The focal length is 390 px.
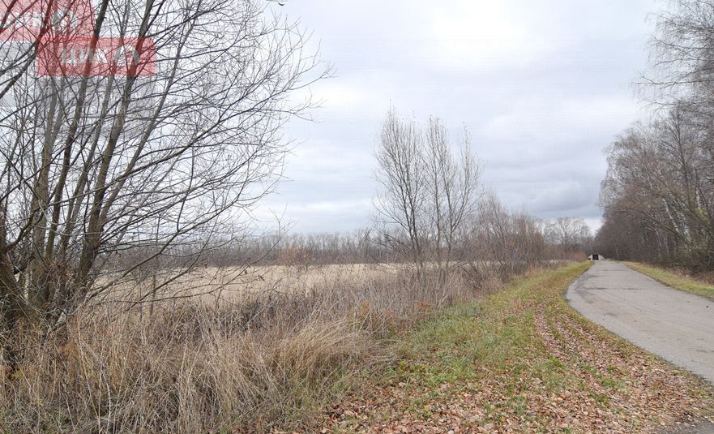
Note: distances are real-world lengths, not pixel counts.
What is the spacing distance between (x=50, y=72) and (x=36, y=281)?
2.47 m

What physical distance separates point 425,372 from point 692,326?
7569mm

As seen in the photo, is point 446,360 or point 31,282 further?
point 446,360

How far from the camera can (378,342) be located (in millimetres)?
6991

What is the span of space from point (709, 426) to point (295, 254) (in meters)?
6.54

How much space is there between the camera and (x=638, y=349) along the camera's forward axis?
7.34 meters

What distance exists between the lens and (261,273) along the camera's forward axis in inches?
265

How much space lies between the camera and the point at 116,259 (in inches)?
211

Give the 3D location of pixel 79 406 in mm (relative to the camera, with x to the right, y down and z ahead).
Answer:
(-2726, 1865, 3795)

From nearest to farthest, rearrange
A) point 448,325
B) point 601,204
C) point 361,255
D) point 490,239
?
point 448,325
point 361,255
point 490,239
point 601,204

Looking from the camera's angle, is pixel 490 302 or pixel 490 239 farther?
pixel 490 239

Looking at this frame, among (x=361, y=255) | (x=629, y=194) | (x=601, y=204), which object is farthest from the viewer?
(x=601, y=204)

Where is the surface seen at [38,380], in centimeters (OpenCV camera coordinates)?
(-321, 166, 391)

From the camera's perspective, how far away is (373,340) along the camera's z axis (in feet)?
23.8

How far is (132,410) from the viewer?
3.83 meters

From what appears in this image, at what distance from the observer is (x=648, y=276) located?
26.5 metres

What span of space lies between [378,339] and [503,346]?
2345 millimetres

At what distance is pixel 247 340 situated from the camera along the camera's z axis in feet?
17.6

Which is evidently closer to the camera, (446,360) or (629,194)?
(446,360)

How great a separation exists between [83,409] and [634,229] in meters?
66.1

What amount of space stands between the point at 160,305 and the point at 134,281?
527 mm

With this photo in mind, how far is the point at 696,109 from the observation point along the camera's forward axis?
1445 cm

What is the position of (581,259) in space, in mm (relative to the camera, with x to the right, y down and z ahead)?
(40432, 7817, 69880)
